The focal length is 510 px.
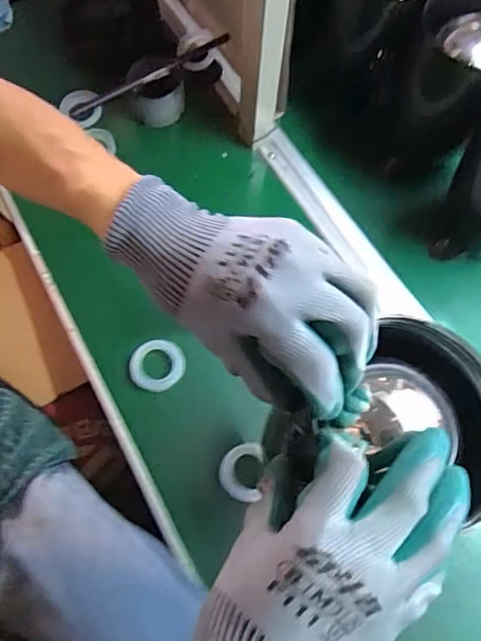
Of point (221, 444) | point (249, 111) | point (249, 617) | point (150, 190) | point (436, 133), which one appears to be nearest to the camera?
point (249, 617)

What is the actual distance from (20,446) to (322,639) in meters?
0.359

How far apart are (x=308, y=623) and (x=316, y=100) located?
25.68 inches

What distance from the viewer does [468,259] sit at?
66.0cm

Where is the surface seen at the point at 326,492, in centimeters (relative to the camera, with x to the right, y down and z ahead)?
(4.1, 8.3, 24.8)

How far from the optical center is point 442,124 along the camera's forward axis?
648 mm

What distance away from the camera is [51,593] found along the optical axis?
0.392m

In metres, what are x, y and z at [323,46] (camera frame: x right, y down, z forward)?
(0.105, -0.351, 0.668)

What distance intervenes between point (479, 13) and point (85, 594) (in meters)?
0.685

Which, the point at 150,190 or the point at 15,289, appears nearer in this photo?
the point at 150,190

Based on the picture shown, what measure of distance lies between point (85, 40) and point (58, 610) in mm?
851

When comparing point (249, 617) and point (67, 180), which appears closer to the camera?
point (249, 617)

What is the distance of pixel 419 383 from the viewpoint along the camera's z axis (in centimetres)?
33.8

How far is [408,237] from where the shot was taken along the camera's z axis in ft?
2.305

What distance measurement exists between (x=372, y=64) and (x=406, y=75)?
4.5 cm

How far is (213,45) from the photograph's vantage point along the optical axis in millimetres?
700

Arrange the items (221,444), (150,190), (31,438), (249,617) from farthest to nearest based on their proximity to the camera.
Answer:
(221,444)
(31,438)
(150,190)
(249,617)

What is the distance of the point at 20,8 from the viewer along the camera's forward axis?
88.0cm

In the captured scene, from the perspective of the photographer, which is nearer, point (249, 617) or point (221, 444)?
point (249, 617)

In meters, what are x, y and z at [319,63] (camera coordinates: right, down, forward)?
(0.102, -0.336, 0.681)

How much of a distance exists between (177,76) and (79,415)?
0.484 metres

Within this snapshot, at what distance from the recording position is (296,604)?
23.1cm

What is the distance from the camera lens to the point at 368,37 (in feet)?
2.103
